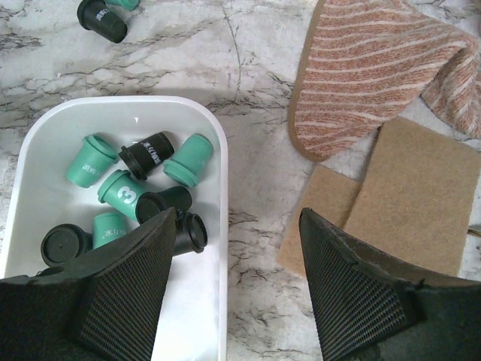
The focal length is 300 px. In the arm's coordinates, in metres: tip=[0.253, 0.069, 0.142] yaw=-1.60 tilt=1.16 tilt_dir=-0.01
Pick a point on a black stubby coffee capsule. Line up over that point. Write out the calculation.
Black stubby coffee capsule: at (144, 156)
Going straight down, the gripper lands at: (240, 241)
Gap right in the picture ~ -0.084 m
Gap up in the picture ~ 0.071 m
Picture right, in the arm's axes = (cos(yaw), sin(yaw)) = (cos(-1.60), sin(-1.60)) = (-0.029, -1.000)
Picture up, in the arm's axes = (-sin(yaw), cos(yaw)) = (1.000, -0.029)
Move = gap right * picture right + gap up * picture up = -0.084 * (-0.029, -1.000) + 0.071 * (1.000, -0.029) = (0.073, 0.082) m
Goal = tip + move = (0.253, 0.069) + (0.073, 0.082) = (0.326, 0.151) m
Distance to move = sqrt(0.073**2 + 0.082**2) = 0.110 m
Lined up before moving (within 0.02 m)? 0.110 >= 0.02, so no
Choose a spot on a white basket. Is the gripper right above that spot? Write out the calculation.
White basket: at (47, 201)
Going straight down, the gripper lands at: (240, 241)
Gap right in the picture ~ -0.164 m
Gap up in the picture ~ 0.029 m
Picture right, in the arm's axes = (cos(yaw), sin(yaw)) = (cos(-1.60), sin(-1.60)) = (-0.029, -1.000)
Picture up, in the arm's axes = (-sin(yaw), cos(yaw)) = (1.000, -0.029)
Move = gap right * picture right + gap up * picture up = -0.164 * (-0.029, -1.000) + 0.029 * (1.000, -0.029) = (0.034, 0.163) m
Goal = tip + move = (0.253, 0.069) + (0.034, 0.163) = (0.287, 0.232) m
Distance to move = sqrt(0.034**2 + 0.163**2) = 0.167 m
Lined up (within 0.02 m)? 0.167 >= 0.02, so no
